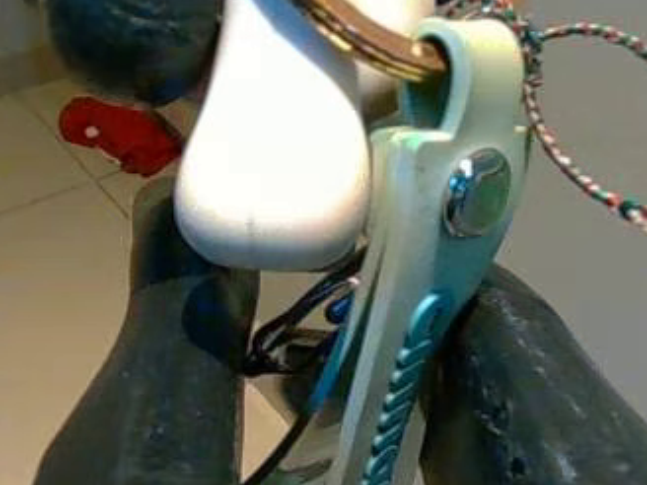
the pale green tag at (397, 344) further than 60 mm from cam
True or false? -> True
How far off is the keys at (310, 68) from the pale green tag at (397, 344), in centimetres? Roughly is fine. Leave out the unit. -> 3
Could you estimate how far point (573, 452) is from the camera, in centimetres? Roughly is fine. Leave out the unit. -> 6
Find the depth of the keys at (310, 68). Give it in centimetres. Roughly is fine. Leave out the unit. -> 7
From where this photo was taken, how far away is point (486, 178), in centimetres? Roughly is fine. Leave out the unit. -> 7
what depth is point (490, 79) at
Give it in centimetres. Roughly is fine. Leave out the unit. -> 7
